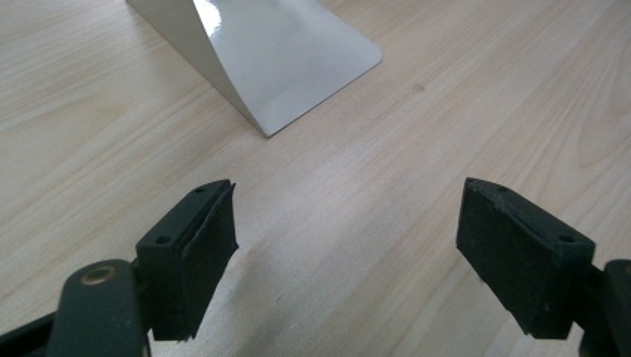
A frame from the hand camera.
**Question:** does pixel [284, 45] sit closer to the lens than pixel [55, 219] does
True or false?
**Answer:** False.

**Question:** Pixel [338, 330] or pixel [60, 88]: which one is nearer the camera?
**Answer:** pixel [338, 330]

**Question:** Relative to pixel [604, 211], how far back does pixel [487, 60] sit, in m? Leave out the unit.
**Answer:** 0.042

**Question:** Checking: how far is pixel [338, 330] from pixel [60, 88], in m? Leave out the unit.
**Answer:** 0.172

**Question:** So how far away from us is pixel [488, 173] in this picture, in m? Leave out the unit.
**Answer:** 0.145

**Question:** Any idea how far pixel [55, 219] is from pixel [284, 45], in m? Leave out the unit.
**Answer:** 0.134

**Question:** How much distance lies between pixel [488, 173] and pixel [604, 211], point to point, in m? Leave out the unit.
**Answer:** 0.050

